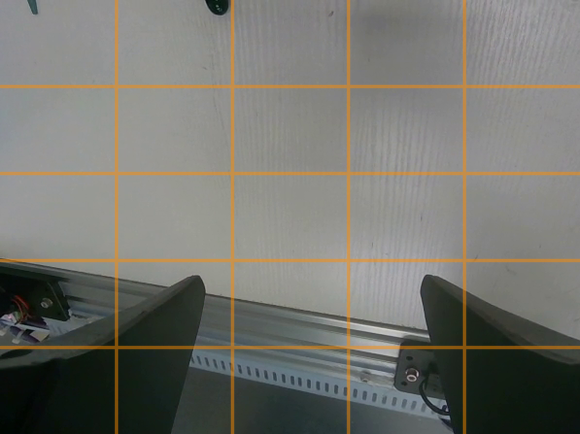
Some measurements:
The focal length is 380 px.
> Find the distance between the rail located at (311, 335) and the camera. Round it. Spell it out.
Forty centimetres
